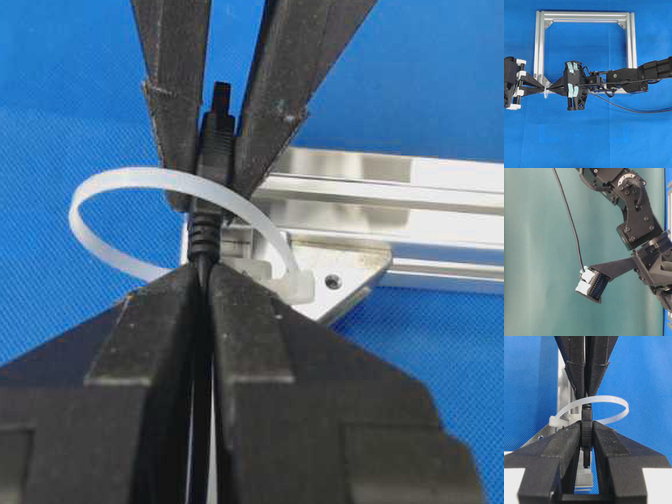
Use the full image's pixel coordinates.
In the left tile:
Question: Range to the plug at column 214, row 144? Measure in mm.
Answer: 168 millimetres

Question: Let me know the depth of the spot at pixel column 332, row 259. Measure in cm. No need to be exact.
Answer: 21 centimetres

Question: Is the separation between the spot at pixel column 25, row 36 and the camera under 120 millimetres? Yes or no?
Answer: no

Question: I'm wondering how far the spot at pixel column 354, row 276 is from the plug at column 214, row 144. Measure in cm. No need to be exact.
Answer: 7 centimetres

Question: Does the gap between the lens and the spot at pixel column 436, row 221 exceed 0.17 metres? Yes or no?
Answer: yes

